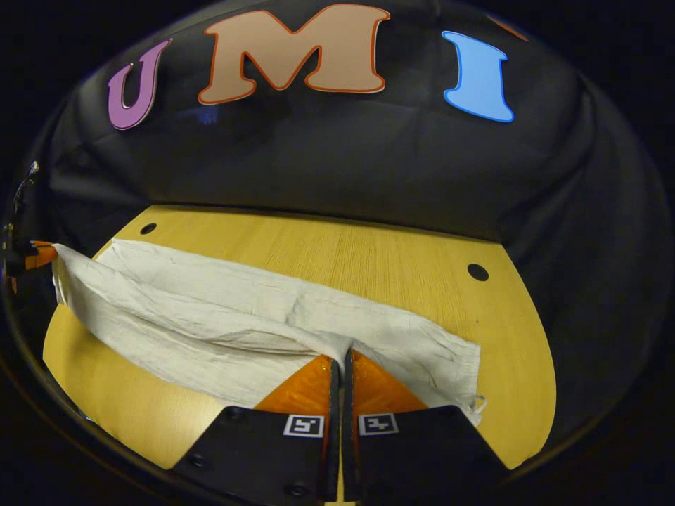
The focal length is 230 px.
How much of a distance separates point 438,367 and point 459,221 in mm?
402

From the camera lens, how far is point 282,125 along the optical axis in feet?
1.24

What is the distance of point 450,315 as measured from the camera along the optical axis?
343mm

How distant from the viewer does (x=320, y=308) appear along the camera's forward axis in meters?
0.33

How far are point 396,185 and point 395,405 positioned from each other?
46.5 cm

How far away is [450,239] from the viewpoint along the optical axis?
0.53 meters

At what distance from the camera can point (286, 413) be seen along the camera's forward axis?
0.216 ft

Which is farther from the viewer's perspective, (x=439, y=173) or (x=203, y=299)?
(x=439, y=173)

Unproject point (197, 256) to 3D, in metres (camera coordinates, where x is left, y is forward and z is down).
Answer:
(0.284, 0.400, 0.005)

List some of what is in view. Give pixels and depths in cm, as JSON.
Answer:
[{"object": "yellow wooden table", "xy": [381, 261], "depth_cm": 44.6}]

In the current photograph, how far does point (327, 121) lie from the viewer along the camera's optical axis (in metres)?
0.37

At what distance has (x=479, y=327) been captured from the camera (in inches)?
12.61

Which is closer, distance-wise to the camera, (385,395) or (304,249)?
(385,395)

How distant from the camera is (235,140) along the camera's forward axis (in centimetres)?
39.1

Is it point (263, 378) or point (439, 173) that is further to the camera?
point (439, 173)

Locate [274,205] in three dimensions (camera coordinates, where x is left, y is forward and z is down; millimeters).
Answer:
(150, 522, -130)

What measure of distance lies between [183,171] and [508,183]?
0.80 meters

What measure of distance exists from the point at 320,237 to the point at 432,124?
0.36m
